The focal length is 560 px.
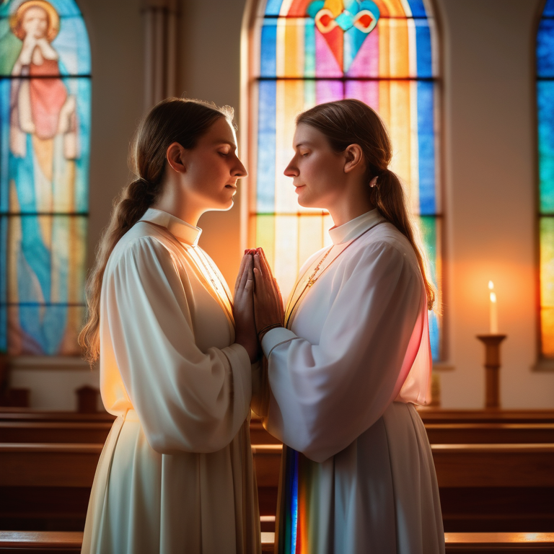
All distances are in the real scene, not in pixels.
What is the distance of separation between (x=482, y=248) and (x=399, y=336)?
4.92m

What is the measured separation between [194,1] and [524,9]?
366 cm

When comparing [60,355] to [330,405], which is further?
[60,355]

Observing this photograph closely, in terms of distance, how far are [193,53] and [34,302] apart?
3.34m

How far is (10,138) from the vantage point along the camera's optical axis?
6.51 metres

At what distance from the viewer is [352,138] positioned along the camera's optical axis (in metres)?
1.94

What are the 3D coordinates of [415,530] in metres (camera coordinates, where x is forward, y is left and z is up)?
(1.64, -0.41, -0.74)

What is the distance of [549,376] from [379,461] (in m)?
5.15

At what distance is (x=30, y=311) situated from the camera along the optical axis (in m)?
6.44

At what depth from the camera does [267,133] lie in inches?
258

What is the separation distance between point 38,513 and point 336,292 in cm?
225

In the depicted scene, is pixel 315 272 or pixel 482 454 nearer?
pixel 315 272

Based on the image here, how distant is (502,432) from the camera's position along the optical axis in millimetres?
3199

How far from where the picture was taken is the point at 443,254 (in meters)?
6.42

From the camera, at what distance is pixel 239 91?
6.14 metres

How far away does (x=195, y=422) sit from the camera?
5.06 ft

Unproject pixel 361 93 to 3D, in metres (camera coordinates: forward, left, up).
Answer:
(6.61, -1.00, 2.16)

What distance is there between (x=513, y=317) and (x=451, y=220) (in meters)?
1.26

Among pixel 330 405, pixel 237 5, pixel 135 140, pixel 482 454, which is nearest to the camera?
pixel 330 405

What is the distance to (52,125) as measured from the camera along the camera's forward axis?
6.51 meters

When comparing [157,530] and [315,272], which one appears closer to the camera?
[157,530]

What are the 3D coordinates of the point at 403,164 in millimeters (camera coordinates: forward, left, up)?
(6523, -1472, 1313)

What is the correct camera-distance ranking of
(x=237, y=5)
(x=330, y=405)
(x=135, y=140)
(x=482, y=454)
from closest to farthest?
1. (x=330, y=405)
2. (x=135, y=140)
3. (x=482, y=454)
4. (x=237, y=5)
